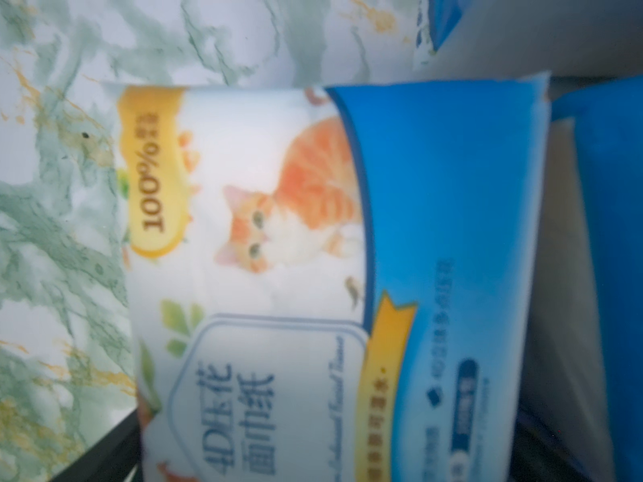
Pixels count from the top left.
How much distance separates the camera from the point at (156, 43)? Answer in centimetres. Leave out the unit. 11.2
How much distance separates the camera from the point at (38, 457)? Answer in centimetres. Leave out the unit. 15.2
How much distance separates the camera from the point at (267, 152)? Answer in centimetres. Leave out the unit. 5.0
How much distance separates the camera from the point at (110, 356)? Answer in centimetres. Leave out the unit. 13.9
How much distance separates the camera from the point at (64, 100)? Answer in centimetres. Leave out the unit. 11.8
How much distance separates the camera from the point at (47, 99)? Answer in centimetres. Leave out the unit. 11.8
